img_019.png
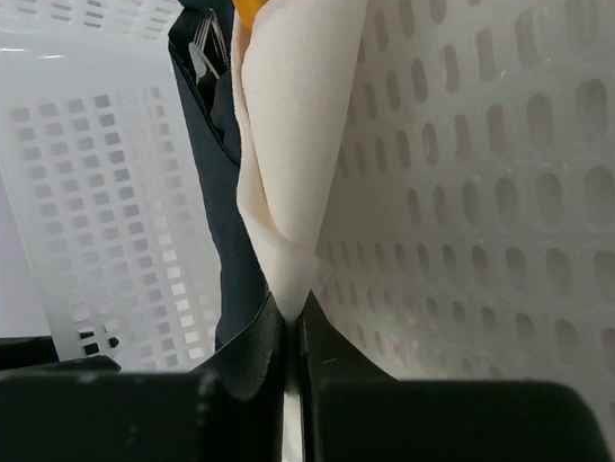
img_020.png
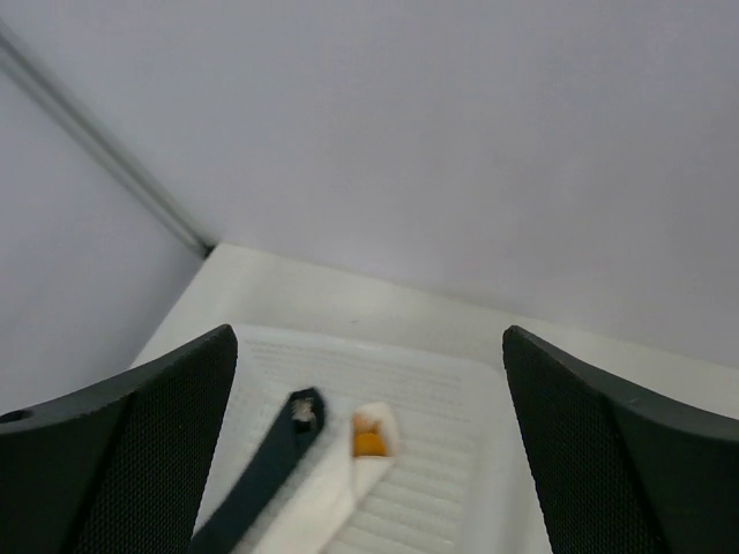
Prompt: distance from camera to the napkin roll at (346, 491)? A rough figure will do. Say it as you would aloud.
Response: forty-five centimetres

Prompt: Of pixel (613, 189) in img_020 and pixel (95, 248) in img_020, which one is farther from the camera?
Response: pixel (95, 248) in img_020

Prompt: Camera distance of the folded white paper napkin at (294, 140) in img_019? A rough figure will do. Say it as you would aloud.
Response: eleven centimetres

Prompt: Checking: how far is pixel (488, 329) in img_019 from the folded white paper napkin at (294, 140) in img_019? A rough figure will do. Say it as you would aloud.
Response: seven centimetres

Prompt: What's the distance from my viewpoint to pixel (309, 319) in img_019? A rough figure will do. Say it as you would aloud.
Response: eleven centimetres

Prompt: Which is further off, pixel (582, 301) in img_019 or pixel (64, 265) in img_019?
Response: pixel (64, 265) in img_019

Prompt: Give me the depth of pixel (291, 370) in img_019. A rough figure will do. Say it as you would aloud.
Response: eleven centimetres

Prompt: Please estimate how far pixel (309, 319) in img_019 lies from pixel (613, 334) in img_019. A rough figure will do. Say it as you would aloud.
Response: seven centimetres

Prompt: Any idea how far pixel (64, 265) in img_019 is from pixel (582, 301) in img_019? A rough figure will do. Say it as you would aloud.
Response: twenty-seven centimetres

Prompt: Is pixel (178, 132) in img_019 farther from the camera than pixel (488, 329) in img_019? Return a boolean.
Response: true

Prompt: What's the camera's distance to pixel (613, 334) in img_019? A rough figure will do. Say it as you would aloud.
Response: eight centimetres

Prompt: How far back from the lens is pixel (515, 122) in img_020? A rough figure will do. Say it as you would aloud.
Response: thirty-one centimetres

